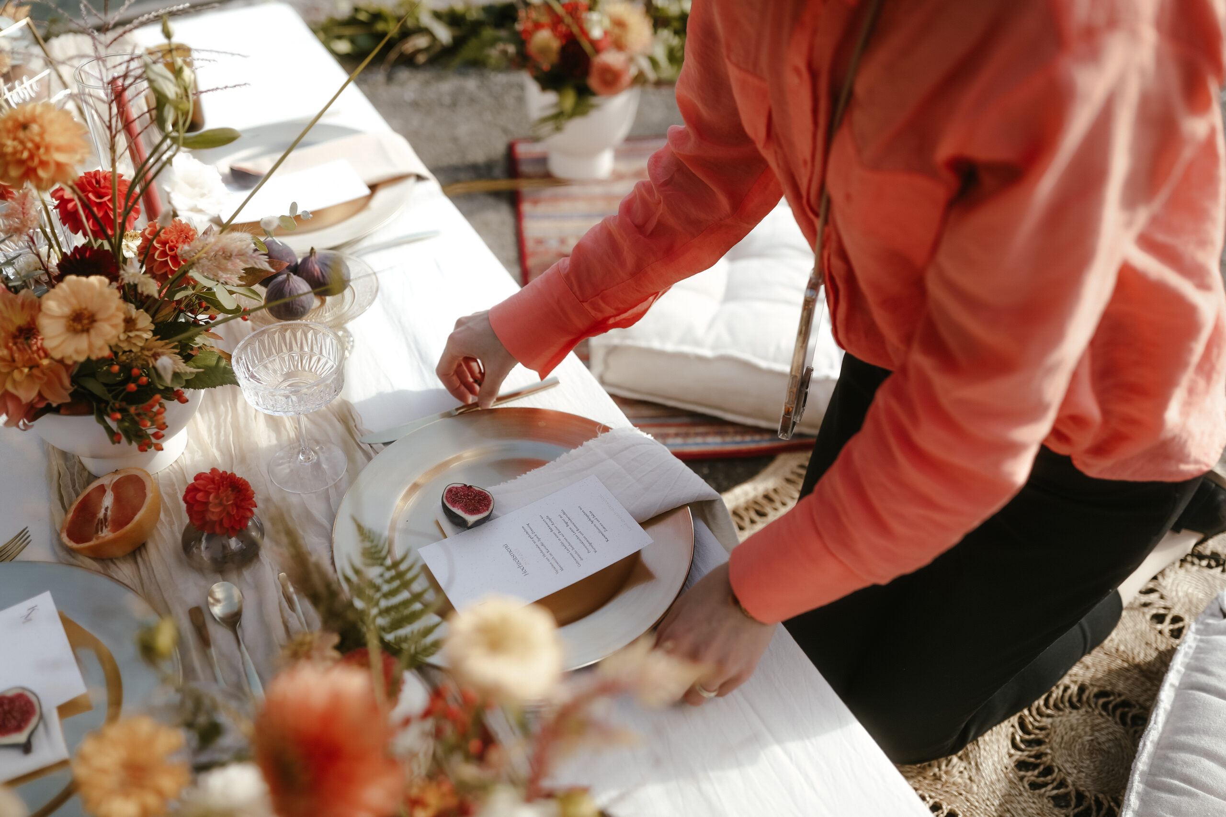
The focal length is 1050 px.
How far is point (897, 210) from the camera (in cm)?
65.7
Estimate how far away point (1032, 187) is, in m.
0.568
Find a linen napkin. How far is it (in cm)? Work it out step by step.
Position in the image: (625, 480)
Edges: (491, 487), (719, 495)
Size in pixels = √((719 - 491)² + (495 - 487)²) = 228 px
Physical size ≈ 19.3 cm
Depth = focal length · physical size / size in pixels = 1050 · 19.3 / 228 = 88.9 cm
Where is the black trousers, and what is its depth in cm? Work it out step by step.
Position in the image: (982, 598)
Edges: (835, 690), (1199, 480)
Size in pixels = √((1199 - 835)² + (690 - 480)²) = 420 px
Physical size ≈ 40.1 cm
Depth = focal length · physical size / size in pixels = 1050 · 40.1 / 420 = 100.2 cm
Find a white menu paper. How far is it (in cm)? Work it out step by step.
Position in the image: (536, 545)
Edges: (436, 577), (631, 518)
Size in pixels = √((631 - 436)² + (577 - 518)²) = 204 px
Physical size ≈ 16.1 cm
Depth = focal length · physical size / size in pixels = 1050 · 16.1 / 204 = 82.9 cm
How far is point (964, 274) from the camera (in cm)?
60.8
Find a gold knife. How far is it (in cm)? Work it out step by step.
Position in the image: (455, 412)
Edges: (362, 441), (555, 380)
Size in pixels = √((555 - 362)² + (441 - 380)²) = 202 px
Physical size ≈ 17.9 cm
Depth = focal length · physical size / size in pixels = 1050 · 17.9 / 202 = 93.0 cm
